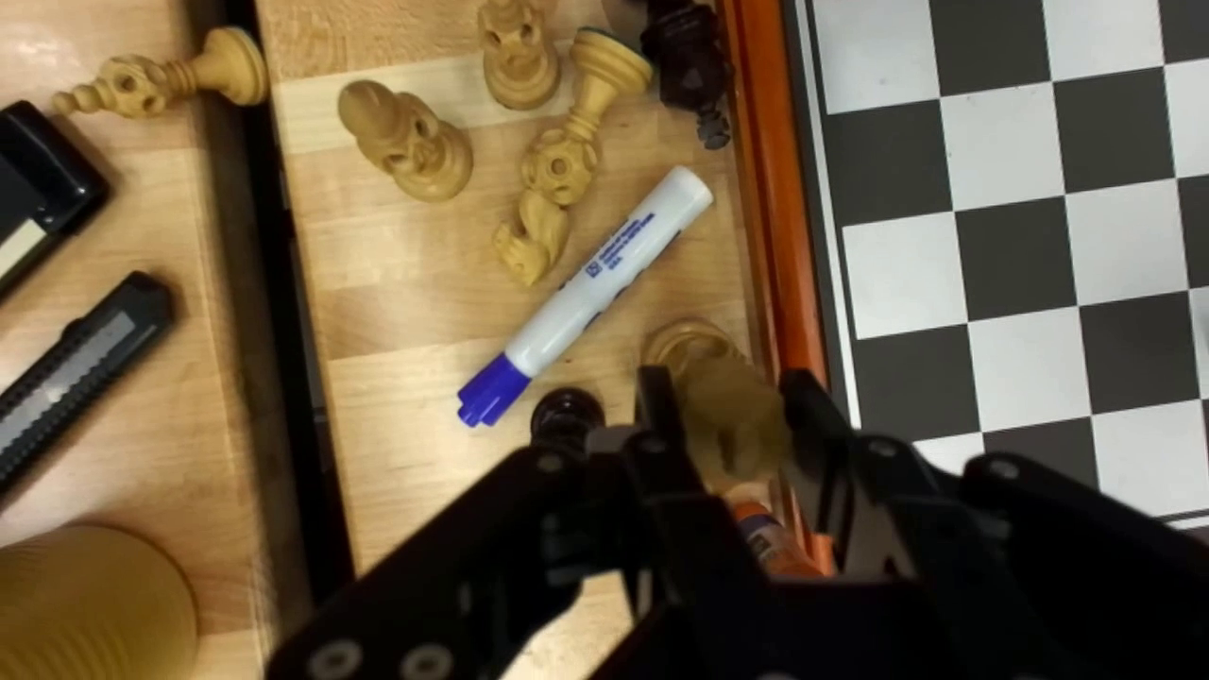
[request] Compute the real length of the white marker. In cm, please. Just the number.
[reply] 12.0
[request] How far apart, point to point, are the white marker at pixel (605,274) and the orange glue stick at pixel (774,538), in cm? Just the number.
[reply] 10.8
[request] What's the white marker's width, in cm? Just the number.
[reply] 1.6
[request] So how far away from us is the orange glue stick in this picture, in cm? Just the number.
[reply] 23.8
